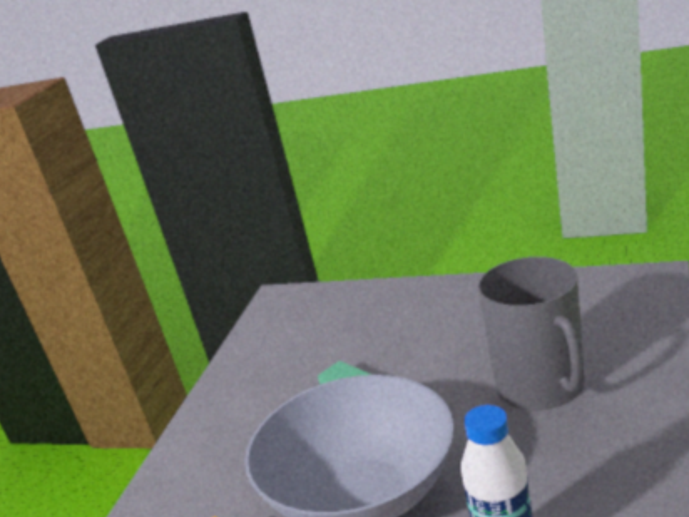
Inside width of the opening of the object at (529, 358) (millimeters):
91 millimeters
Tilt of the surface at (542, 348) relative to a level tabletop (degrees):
89°
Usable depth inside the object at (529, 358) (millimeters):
119 millimeters
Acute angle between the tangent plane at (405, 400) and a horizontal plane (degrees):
65°
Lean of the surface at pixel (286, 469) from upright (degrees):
41°
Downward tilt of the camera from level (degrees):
26°
